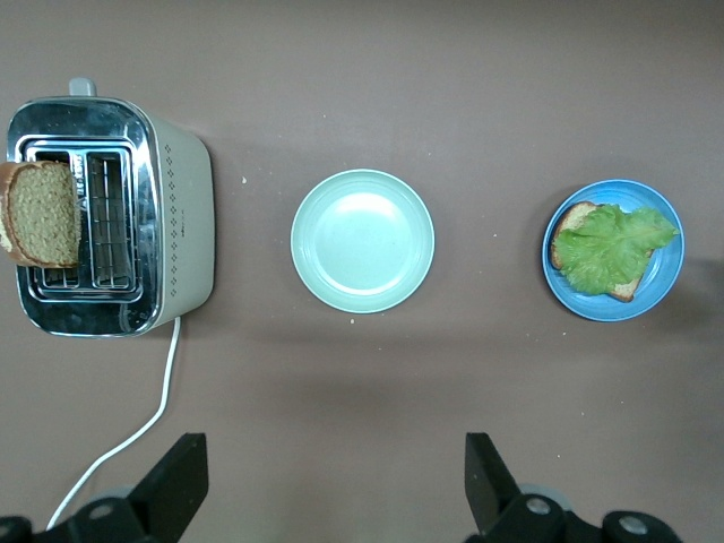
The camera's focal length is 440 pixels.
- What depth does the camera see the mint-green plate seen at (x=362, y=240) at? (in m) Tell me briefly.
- 0.622 m or so.
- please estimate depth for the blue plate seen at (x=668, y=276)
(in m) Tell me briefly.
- The camera is 0.608 m from the blue plate seen at (x=668, y=276).
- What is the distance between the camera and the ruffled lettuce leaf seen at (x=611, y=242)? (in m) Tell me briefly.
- The ruffled lettuce leaf seen at (x=611, y=242) sits about 0.592 m away.
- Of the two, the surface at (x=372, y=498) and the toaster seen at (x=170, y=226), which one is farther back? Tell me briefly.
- It would be the surface at (x=372, y=498).
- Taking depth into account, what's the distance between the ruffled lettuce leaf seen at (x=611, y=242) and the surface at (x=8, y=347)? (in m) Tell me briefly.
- Somewhere around 0.884 m.
